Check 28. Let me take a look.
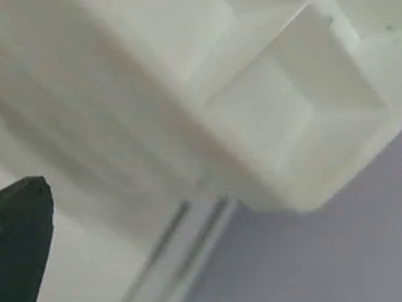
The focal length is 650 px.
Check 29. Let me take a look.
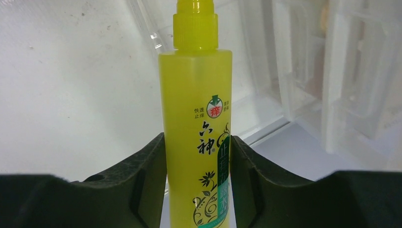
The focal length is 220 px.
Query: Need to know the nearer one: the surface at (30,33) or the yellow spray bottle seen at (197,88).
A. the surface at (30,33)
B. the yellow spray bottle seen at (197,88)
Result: B. the yellow spray bottle seen at (197,88)
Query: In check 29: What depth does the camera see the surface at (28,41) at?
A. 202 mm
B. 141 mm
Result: A. 202 mm
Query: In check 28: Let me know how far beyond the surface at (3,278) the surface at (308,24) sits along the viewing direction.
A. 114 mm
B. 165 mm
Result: B. 165 mm
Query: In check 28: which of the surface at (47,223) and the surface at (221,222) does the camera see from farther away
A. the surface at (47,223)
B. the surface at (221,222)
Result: B. the surface at (221,222)
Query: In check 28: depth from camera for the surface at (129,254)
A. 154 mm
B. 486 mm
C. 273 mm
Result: B. 486 mm
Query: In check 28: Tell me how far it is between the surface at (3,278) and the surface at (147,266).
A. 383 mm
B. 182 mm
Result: A. 383 mm
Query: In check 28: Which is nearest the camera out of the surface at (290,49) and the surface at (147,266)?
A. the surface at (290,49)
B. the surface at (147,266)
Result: A. the surface at (290,49)
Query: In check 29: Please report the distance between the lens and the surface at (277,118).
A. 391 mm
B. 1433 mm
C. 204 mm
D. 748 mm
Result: A. 391 mm
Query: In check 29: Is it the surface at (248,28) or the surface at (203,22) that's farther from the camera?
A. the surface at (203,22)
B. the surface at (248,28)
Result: B. the surface at (248,28)
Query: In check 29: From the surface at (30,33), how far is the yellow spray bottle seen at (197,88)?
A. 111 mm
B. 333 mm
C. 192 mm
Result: C. 192 mm
